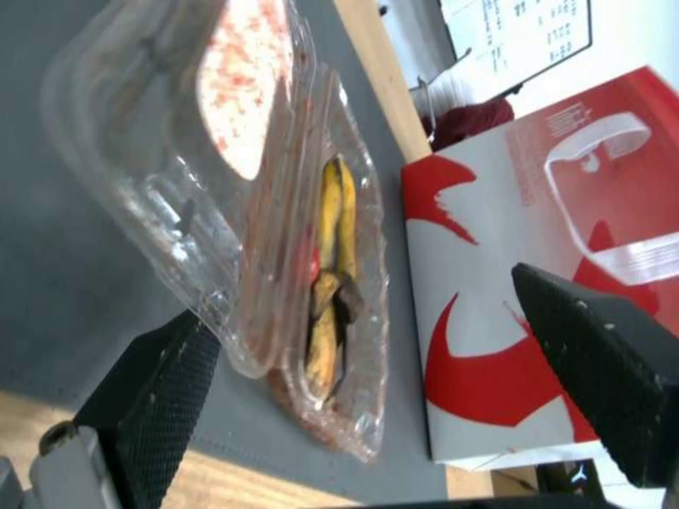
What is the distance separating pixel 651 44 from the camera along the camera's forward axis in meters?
2.48

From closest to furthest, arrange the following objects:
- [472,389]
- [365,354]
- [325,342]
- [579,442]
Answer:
[325,342], [365,354], [579,442], [472,389]

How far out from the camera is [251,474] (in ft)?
0.48

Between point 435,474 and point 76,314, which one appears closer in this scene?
point 76,314

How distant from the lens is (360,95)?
16.30 inches

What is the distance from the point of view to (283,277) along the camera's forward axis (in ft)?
0.55

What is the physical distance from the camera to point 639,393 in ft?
0.23

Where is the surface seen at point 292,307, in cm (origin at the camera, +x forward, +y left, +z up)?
(16.5, 2.3, -1.8)

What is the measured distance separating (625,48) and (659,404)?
3405 millimetres

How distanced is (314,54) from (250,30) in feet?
0.46

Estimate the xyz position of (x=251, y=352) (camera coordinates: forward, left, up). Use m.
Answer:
(0.145, 0.037, -0.030)

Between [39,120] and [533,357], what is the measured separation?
369 millimetres

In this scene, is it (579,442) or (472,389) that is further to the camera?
(472,389)

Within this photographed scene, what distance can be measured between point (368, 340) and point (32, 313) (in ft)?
0.56

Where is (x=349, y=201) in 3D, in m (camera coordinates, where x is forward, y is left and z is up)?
(0.239, -0.007, 0.029)

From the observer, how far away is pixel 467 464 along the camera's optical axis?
36.4 cm

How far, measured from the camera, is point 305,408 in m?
0.16

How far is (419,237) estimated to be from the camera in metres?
0.44

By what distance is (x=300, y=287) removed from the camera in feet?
0.57

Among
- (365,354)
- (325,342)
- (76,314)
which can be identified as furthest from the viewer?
(365,354)

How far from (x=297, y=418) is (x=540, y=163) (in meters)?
0.34

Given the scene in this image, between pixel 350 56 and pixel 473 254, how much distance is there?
0.23m
